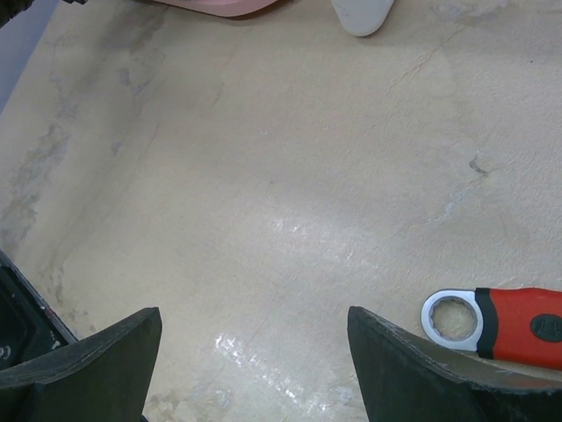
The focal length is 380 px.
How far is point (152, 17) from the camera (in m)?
0.448
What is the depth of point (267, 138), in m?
0.304
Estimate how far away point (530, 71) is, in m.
0.216
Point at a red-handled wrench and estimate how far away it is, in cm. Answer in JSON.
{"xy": [538, 324], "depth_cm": 17.2}
